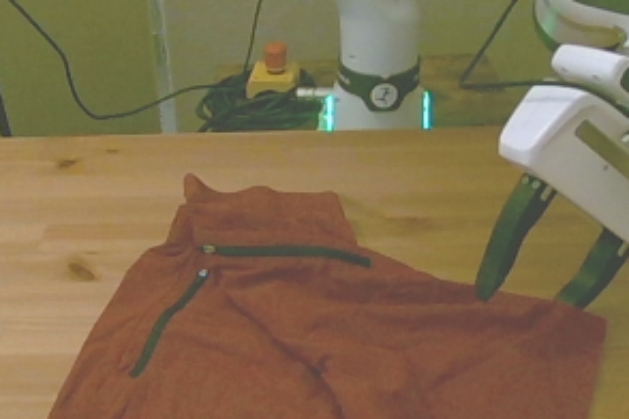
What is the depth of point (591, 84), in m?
0.60
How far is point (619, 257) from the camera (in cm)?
68.1
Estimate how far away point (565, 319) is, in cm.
68.0
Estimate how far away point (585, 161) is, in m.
0.62
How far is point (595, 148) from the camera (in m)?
0.62
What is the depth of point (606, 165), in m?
0.63
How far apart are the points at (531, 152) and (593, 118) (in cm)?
6.0
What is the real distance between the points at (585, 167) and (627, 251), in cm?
10.5
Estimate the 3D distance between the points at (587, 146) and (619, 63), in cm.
6.5
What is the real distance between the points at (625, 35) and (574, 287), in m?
0.21
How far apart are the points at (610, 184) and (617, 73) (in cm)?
9.5
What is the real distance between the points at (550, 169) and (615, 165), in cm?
6.3
